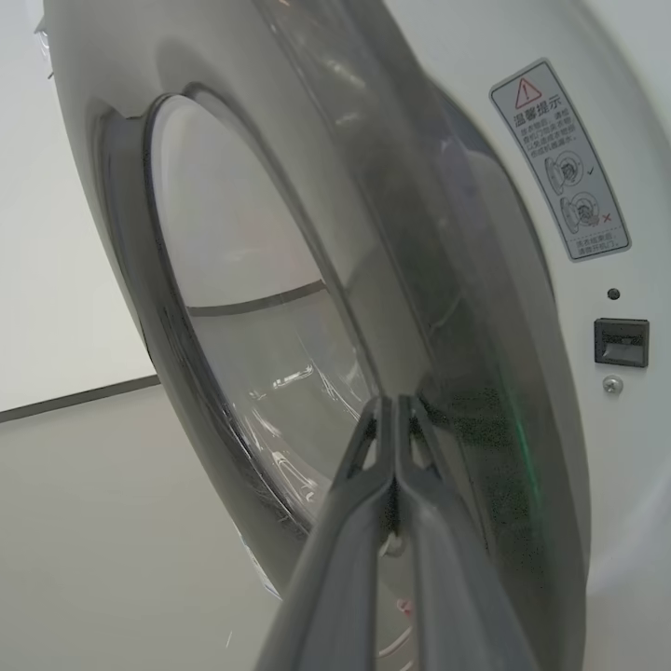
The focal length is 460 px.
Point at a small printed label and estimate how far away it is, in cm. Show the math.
Pixel: (530, 99)
Endpoints: (518, 73), (607, 253)
Size in pixels = sqrt((607 - 518)**2 + (253 - 73)**2) = 201 px
Real size ~ 8.0 cm
Distance from the camera = focal length * real size / size in pixels = 460 * 8.0 / 201 = 18.3 cm
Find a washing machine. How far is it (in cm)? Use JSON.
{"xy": [584, 220], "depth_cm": 18.5}
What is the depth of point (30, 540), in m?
0.935
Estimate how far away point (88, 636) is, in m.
0.693
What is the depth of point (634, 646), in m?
0.235
